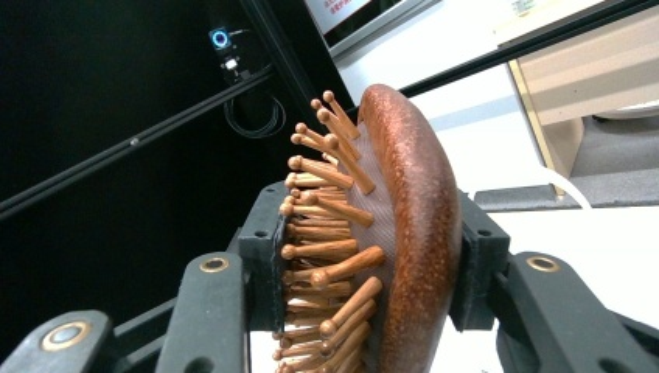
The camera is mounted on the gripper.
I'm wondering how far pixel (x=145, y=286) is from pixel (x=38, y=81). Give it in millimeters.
743 millimetres
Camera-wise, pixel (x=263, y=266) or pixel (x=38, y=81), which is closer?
pixel (x=263, y=266)
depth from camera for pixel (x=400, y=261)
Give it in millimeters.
71 millimetres
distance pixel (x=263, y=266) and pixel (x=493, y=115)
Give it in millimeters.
1462 millimetres
